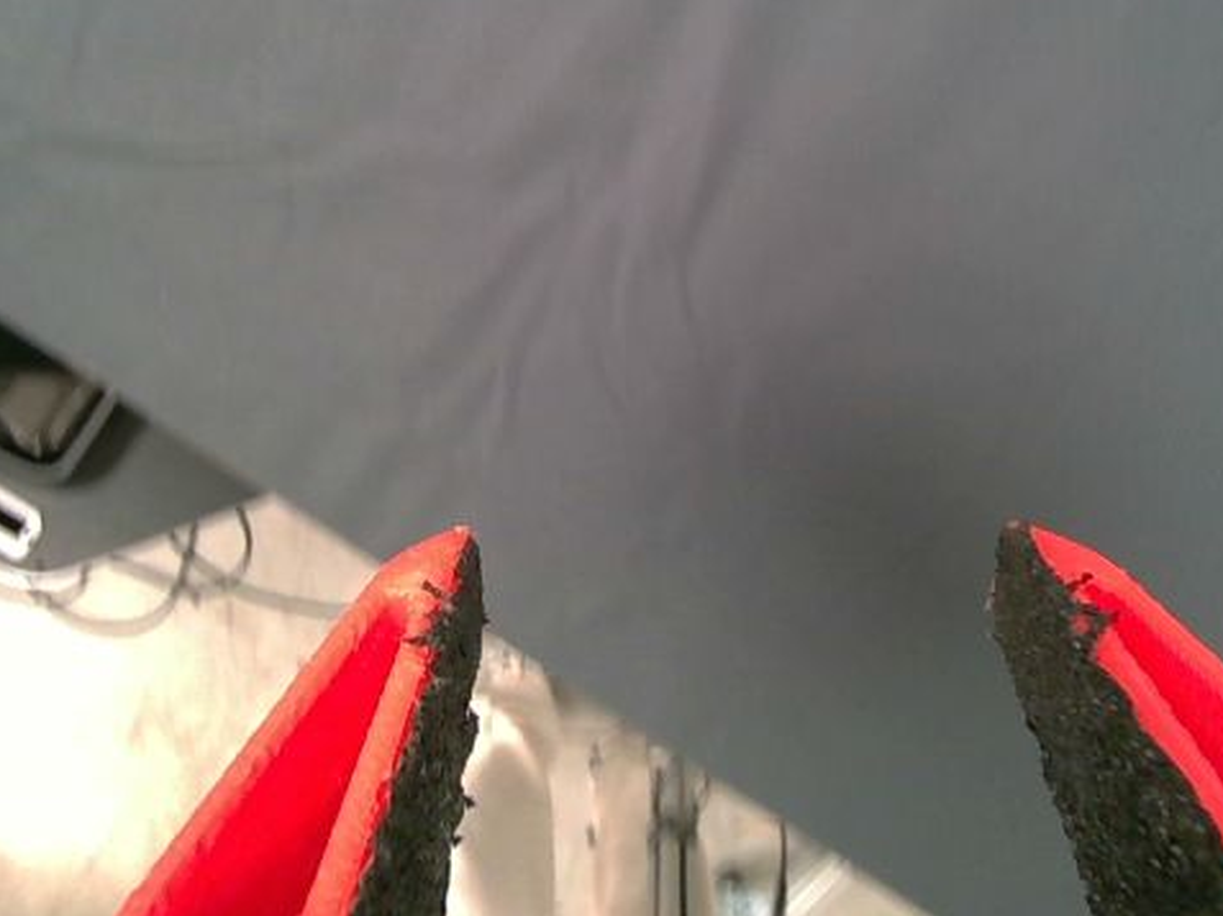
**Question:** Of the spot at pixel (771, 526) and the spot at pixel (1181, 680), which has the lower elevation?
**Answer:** The one that's lower is the spot at pixel (771, 526).

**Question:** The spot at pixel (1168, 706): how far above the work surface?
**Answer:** Relative to the work surface, the height of the spot at pixel (1168, 706) is 23.9 cm.

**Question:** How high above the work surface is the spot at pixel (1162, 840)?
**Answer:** Relative to the work surface, the height of the spot at pixel (1162, 840) is 24.5 cm.

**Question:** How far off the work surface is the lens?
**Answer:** The camera is 29.8 cm above the work surface.

